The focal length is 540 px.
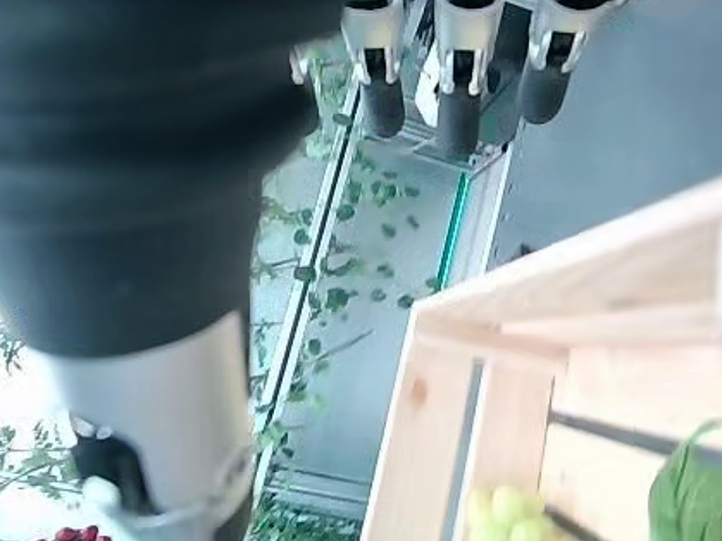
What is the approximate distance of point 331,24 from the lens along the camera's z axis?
0.061 metres

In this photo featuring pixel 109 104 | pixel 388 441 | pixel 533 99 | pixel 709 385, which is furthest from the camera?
pixel 388 441

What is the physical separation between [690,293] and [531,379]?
229 mm

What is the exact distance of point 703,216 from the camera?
0.125 metres

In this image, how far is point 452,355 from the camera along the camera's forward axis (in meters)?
0.417

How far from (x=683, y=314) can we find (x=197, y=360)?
25.0 cm

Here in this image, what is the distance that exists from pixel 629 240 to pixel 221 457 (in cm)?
14.3

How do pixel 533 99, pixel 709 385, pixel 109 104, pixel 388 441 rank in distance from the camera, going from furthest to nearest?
1. pixel 388 441
2. pixel 709 385
3. pixel 533 99
4. pixel 109 104

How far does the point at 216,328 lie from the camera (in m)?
0.066

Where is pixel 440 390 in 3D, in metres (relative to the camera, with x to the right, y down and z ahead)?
(0.060, 0.091, 0.413)

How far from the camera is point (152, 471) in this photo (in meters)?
0.071

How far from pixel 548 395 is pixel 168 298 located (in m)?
0.410

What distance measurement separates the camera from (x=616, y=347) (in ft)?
1.161

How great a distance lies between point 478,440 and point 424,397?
0.169ft

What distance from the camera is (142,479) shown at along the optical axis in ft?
0.233

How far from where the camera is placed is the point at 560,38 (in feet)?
0.457

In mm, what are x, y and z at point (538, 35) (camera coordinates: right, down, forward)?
(49, -65, 146)

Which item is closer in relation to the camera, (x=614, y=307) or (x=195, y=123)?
(x=195, y=123)

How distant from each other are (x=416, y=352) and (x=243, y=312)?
0.352 metres

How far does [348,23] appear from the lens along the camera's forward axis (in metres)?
0.142

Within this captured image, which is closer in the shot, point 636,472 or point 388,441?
point 636,472

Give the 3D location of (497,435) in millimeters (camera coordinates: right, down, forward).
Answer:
(104, 125, 413)
